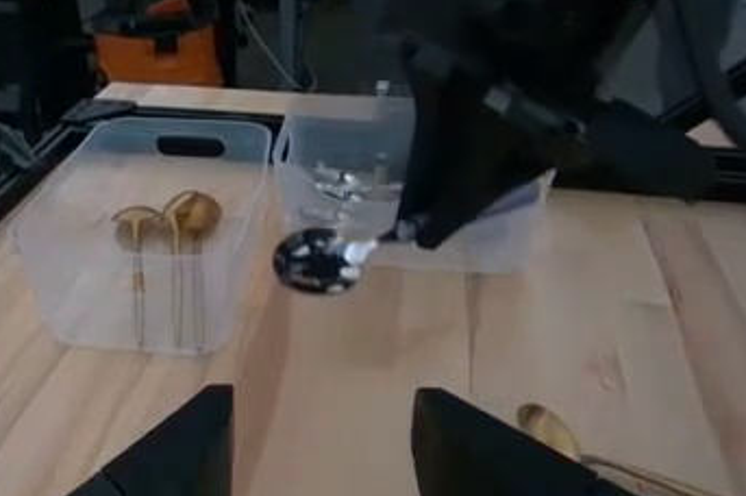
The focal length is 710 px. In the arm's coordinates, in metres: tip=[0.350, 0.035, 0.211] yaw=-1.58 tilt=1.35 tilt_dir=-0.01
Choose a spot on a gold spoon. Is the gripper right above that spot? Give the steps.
Gold spoon: at (662, 477)
Spot straight below the gripper: below the image
Offset right in the image ≈ 0.191 m
Offset up in the image ≈ 0.181 m
Image right, in the arm's axes = (cos(yaw), sin(yaw)) = (cos(-1.58), sin(-1.58)) = (-0.009, -1.000)
Image up, in the arm's axes = (-sin(yaw), cos(yaw)) = (1.000, -0.009)
Move = offset right × image right + offset up × image up = 0.191 × (-0.009, -1.000) + 0.181 × (1.000, -0.009) = (0.179, -0.193) m
New position = tip + move = (0.350, 0.035) + (0.179, -0.193) = (0.529, -0.158) m
Distance to move = √(0.179² + (-0.193)²) = 0.263 m
Lined up (within 0.02 m)? 0.263 ≥ 0.02, so no
